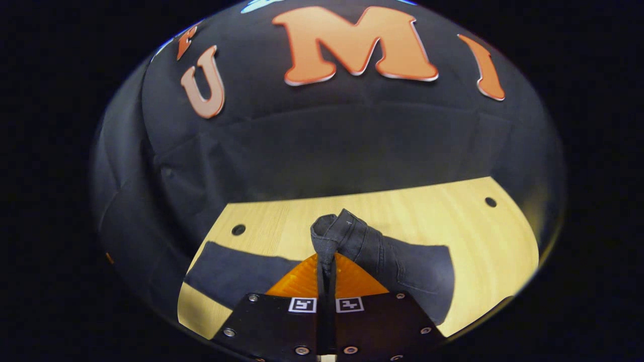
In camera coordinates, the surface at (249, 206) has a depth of 57 centimeters.
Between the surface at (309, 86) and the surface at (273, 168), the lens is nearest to the surface at (309, 86).
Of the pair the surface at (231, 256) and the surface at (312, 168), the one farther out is the surface at (312, 168).
